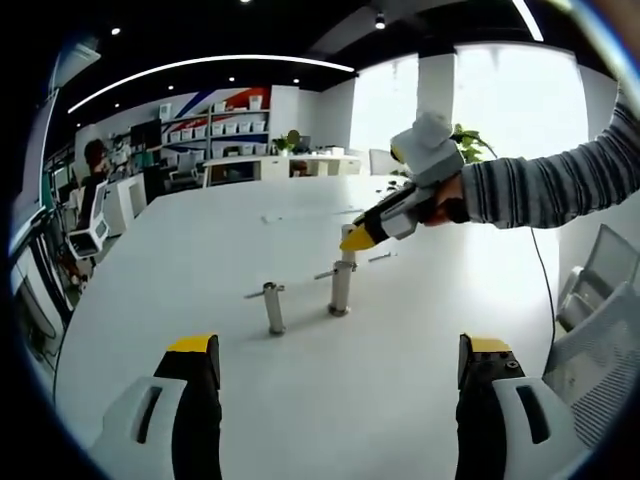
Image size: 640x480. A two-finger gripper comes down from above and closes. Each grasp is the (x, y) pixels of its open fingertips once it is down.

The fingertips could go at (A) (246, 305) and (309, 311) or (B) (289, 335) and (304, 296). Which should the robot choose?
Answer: A

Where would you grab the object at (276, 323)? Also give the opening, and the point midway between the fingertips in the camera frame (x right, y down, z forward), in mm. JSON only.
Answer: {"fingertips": [[257, 298], [288, 325]], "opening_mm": 51, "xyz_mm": [-60, 65, 196]}

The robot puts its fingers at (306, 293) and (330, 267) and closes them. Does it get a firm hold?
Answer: No

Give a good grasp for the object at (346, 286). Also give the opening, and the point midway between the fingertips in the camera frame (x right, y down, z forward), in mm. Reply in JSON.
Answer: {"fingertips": [[303, 284], [368, 290]], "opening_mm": 73, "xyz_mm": [3, 48, 233]}

